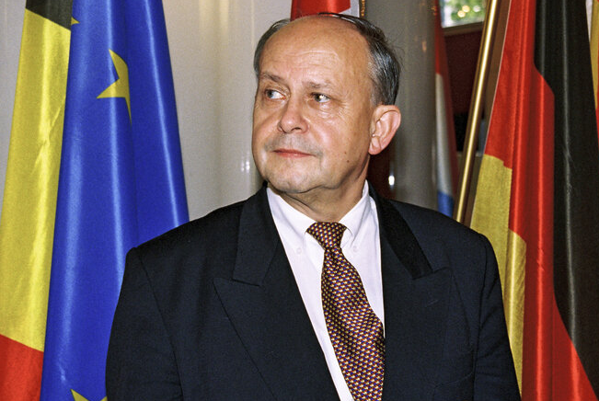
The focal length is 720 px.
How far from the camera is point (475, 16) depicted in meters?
7.55

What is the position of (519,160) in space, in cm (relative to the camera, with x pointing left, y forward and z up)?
(-69, 225, 13)

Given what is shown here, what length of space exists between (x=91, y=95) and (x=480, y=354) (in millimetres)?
1151

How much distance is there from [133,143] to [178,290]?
2.41 feet

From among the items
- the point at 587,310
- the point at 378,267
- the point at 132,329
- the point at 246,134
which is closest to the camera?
the point at 132,329

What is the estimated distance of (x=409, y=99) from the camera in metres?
2.77

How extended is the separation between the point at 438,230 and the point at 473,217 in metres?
0.70

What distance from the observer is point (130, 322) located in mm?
1359

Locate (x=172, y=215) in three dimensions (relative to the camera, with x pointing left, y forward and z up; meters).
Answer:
(0.36, 2.03, -0.04)

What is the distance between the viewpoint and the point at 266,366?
1362mm

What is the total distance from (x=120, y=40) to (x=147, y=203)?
1.49 feet

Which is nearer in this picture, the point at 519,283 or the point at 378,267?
the point at 378,267

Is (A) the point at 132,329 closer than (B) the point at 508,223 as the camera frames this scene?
Yes

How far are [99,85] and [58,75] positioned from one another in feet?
0.36

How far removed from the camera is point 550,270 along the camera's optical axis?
87.0 inches

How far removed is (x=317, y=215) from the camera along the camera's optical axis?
5.21 feet

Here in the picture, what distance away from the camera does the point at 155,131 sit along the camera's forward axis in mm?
2029

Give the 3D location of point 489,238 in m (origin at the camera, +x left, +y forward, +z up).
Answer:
(-0.60, 2.28, -0.12)

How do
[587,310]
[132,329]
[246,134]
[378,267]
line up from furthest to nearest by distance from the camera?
[246,134] > [587,310] > [378,267] > [132,329]

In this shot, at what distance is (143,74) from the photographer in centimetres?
201

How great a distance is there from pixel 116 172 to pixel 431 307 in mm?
883

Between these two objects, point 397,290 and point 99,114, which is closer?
point 397,290

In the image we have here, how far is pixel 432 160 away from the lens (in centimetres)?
289
